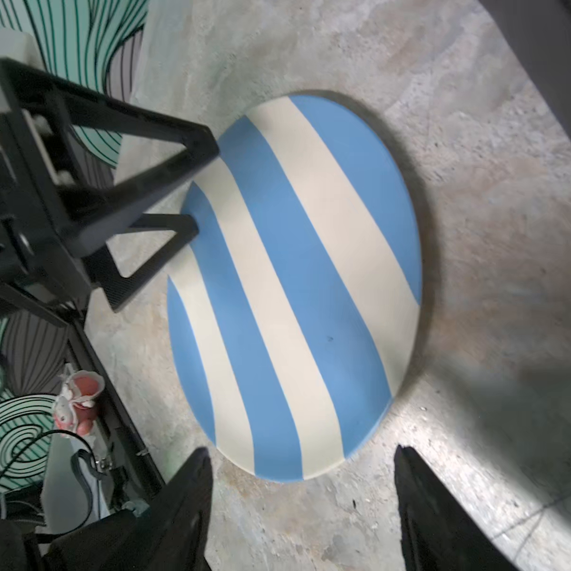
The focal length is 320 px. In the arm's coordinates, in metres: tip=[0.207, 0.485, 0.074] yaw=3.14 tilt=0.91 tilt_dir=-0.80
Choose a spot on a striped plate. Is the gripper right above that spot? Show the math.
Striped plate: at (295, 277)
Going straight down, the gripper lands at: (388, 420)
Error right in the image ≈ -0.048 m
Error up in the image ≈ 0.062 m
Image right, in the arm's axes = (cos(yaw), sin(yaw)) = (cos(3.14), sin(3.14)) = (-1.000, 0.002)
Image up, in the arm's axes = (-sin(yaw), cos(yaw)) = (-0.002, -1.000)
Move = error right × image right + error up × image up = -0.048 × (-1.000, 0.002) + 0.062 × (-0.002, -1.000) = (0.048, -0.062) m
Target = tip + move = (0.207, 0.485) + (0.048, -0.062) = (0.255, 0.423) m
Distance to move = √(0.048² + (-0.062)²) = 0.078 m
Lined up (within 0.02 m)? 0.078 ≥ 0.02, so no
